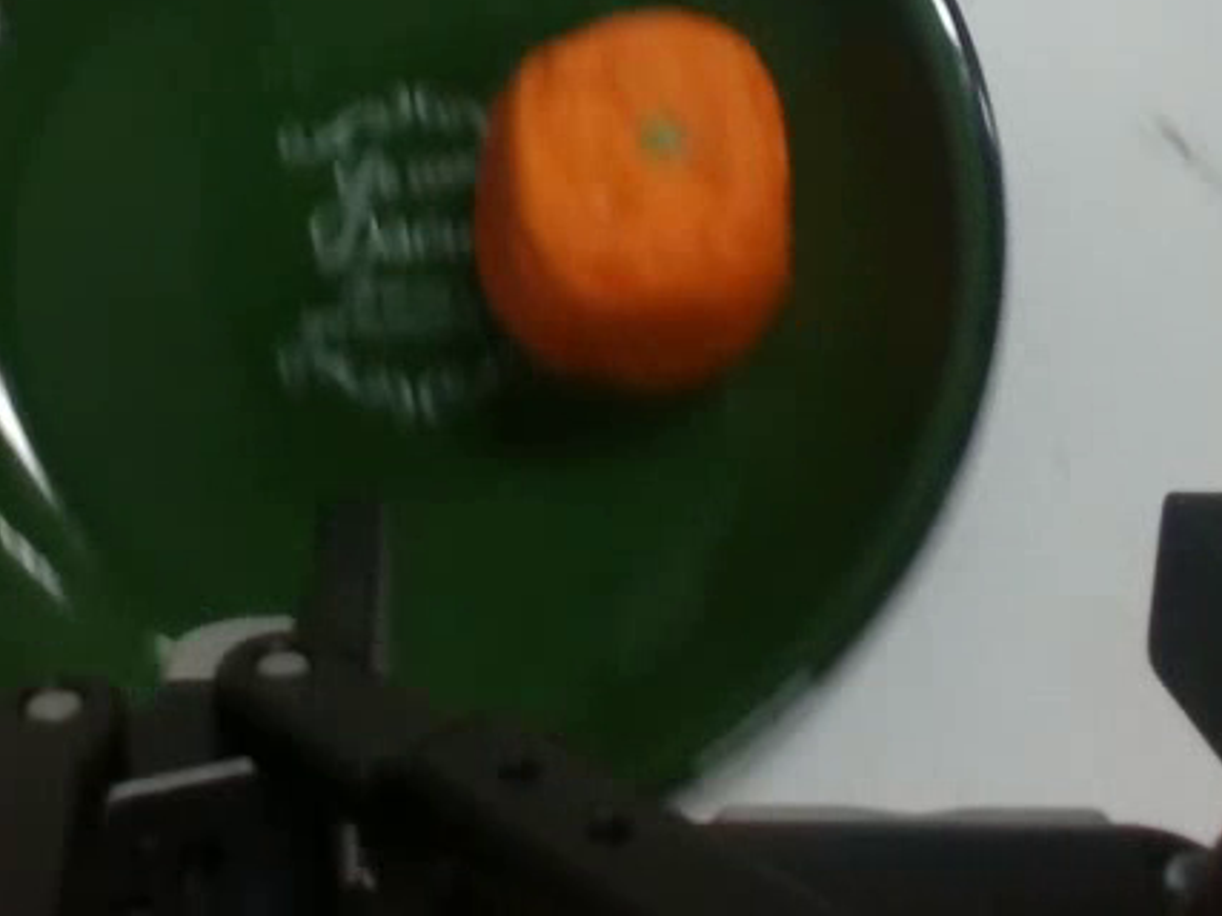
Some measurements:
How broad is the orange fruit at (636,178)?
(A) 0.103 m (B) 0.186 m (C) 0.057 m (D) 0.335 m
C
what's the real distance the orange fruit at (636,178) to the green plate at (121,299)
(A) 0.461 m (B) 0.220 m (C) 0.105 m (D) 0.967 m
C
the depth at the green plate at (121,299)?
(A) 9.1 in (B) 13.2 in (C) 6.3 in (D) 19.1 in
B
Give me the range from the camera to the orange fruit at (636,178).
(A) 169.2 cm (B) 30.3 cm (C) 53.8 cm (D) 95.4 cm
B
